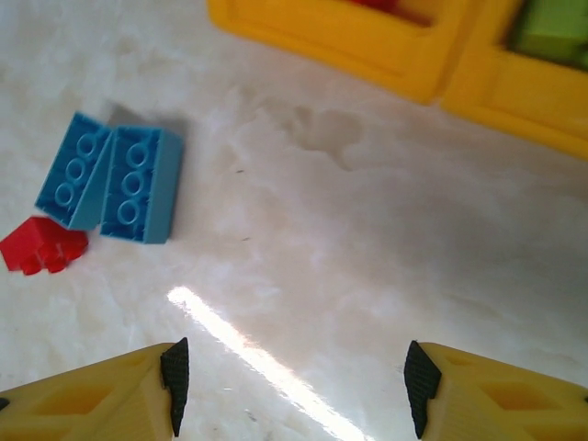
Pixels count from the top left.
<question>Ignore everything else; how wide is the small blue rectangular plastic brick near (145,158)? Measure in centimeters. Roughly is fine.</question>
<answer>4</answer>
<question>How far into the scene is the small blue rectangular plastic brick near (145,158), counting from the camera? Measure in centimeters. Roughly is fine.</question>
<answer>20</answer>
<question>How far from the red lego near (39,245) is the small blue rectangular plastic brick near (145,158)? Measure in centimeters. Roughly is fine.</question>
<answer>8</answer>
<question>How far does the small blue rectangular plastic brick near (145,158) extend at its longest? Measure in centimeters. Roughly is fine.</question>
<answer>6</answer>
